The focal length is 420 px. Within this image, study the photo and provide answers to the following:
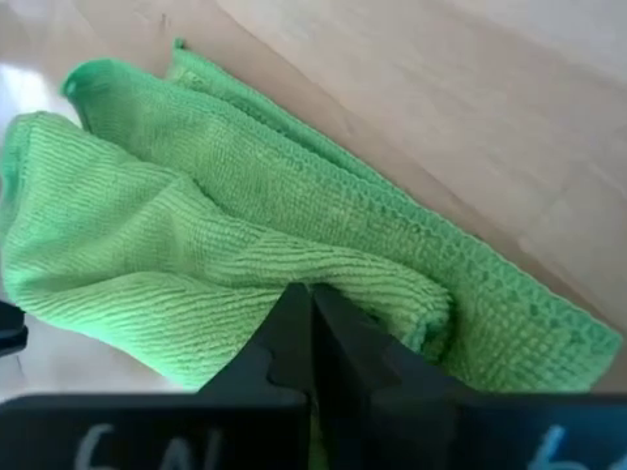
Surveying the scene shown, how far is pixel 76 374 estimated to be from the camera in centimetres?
21.5

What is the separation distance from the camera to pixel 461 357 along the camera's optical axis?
0.094 meters

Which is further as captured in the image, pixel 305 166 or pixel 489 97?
pixel 305 166

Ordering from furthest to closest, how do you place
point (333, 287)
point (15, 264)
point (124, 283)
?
point (15, 264) → point (124, 283) → point (333, 287)

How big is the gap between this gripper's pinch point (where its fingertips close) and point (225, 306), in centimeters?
2.5

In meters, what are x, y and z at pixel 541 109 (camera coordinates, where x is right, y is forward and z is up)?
(0.045, 0.089, 0.025)

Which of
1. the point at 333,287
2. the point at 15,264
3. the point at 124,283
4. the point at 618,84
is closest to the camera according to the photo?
the point at 618,84

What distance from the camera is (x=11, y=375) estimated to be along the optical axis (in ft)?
0.942

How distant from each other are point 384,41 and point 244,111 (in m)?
0.049

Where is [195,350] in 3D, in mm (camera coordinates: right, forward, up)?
(-32, 113, -31)

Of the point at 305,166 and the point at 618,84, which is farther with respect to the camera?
the point at 305,166

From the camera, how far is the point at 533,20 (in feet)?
0.292

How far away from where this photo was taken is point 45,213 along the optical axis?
15.6 cm

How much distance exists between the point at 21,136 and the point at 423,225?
0.520ft

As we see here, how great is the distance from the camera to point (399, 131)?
0.108m

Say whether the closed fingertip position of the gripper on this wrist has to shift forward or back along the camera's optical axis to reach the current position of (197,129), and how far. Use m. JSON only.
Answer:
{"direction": "forward", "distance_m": 0.032}

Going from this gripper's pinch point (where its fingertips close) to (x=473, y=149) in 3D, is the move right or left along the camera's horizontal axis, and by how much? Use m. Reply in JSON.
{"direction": "right", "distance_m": 0.035}

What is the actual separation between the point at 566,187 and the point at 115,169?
13.8 centimetres

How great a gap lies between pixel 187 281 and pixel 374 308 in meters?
0.056

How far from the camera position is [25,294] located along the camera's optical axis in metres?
0.144

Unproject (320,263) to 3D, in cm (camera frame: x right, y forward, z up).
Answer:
(0.2, 10.5, -0.7)

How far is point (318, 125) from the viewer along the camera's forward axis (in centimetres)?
12.2

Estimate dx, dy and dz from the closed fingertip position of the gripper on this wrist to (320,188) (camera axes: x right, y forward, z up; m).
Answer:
(0.001, 0.006, 0.030)

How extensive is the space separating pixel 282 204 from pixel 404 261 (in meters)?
0.039

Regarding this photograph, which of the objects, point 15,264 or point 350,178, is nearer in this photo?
point 350,178

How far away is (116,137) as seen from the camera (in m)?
0.169

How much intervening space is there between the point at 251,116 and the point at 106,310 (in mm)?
75
